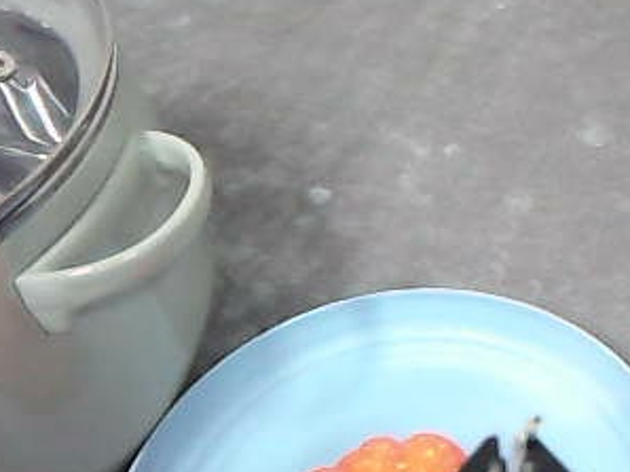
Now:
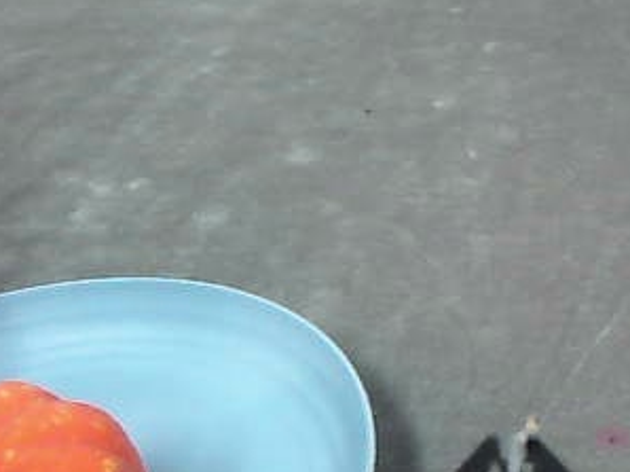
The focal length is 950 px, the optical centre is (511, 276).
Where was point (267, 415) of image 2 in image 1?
[588, 440]
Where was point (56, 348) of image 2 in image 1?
[412, 341]
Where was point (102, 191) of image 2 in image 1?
[422, 154]
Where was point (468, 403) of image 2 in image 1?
out of view
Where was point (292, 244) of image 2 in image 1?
[594, 245]
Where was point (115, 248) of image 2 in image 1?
[440, 225]
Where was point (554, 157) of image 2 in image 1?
out of view
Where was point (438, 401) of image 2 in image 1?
out of view
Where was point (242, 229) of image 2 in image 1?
[548, 220]
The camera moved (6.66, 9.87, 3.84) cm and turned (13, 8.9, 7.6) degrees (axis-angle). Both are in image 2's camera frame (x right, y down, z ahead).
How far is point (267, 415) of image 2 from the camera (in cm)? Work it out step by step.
In image 1: (588, 440)
Lens distortion: small
With the camera's turn undone = (588, 440) rotated by (-13, -8.9, -7.6) degrees = (478, 672)
Disparity in y = 672 - 415 = 257 px
Pixels from centre = 672 - 276 = 396 px
Depth = (focal length · move down - pixels from centre · move ahead) / disparity = (950 · 9.87 - 396 · 3.84) / 257 = (9376.5 - 1520.64) / 257 = 7855.86 / 257 = 30.6 cm
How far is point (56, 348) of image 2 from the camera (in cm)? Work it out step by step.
In image 1: (412, 341)
Lens distortion: small
With the camera's turn undone = (412, 341) rotated by (-13, -8.9, -7.6) degrees = (276, 594)
Disparity in y = 594 - 348 = 246 px
Pixels from centre = 594 - 276 = 318 px
Depth = (focal length · move down - pixels from centre · move ahead) / disparity = (950 · 9.87 - 318 · 3.84) / 246 = (9376.5 - 1221.12) / 246 = 8155.38 / 246 = 33.2 cm
